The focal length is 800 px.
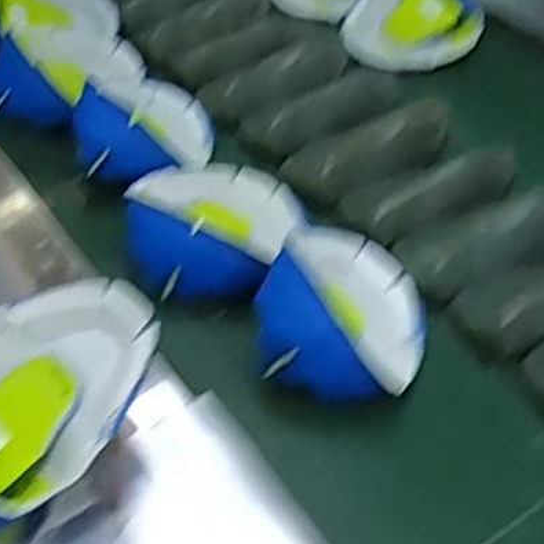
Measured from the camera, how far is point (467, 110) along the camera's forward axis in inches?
43.02

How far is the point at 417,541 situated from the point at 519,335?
0.762 feet

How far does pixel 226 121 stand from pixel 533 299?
1.496ft

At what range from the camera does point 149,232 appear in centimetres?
79.4

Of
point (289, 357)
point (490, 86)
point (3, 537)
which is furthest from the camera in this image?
point (490, 86)

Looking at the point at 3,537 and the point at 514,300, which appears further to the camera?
the point at 514,300

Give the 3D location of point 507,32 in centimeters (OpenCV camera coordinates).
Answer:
(34.0, -34.8, 117.8)

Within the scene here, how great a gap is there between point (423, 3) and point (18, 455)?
2.940 feet

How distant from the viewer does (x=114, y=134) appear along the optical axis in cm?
89.5

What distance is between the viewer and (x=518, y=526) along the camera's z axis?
26.68 inches

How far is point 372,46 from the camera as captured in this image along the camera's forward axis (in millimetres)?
1211

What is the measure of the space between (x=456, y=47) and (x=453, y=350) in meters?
0.557

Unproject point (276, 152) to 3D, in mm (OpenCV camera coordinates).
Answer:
(5, -146, 973)

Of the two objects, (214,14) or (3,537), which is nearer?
(3,537)

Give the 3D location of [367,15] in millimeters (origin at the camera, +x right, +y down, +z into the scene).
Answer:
(143, -387, 1209)

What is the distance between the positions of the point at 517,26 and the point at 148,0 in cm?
54.0

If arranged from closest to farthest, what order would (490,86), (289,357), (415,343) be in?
1. (289,357)
2. (415,343)
3. (490,86)

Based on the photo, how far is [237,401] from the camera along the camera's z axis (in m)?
0.727

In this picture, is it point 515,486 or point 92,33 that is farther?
point 92,33

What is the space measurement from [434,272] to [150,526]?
38.6cm

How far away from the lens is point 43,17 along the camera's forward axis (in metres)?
1.129

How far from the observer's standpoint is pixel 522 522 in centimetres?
68.1

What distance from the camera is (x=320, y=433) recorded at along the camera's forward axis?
0.725 metres
